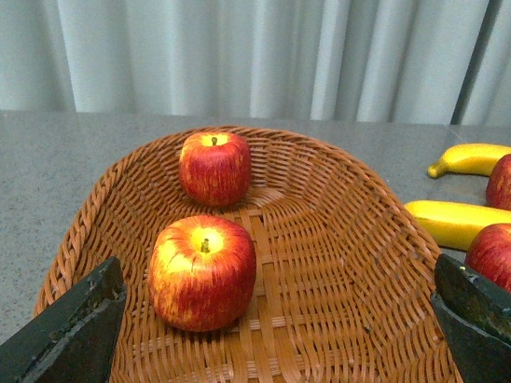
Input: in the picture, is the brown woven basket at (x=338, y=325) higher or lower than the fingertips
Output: lower
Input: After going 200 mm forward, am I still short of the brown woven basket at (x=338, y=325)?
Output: no
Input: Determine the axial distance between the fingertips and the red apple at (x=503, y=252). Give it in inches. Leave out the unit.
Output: 4.6
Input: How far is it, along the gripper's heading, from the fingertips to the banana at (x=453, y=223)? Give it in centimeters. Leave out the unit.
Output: 19.2
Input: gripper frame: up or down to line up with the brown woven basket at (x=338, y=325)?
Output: down
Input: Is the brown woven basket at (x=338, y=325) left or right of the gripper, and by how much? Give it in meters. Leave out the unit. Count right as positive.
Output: +0.058
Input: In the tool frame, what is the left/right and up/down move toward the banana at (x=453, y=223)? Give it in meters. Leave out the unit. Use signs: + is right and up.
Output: +0.185, -0.129
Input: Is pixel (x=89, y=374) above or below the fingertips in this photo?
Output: below
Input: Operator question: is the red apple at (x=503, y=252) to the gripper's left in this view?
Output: no
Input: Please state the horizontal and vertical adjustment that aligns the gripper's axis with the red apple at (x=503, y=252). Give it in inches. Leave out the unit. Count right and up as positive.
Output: +6.8, -3.9
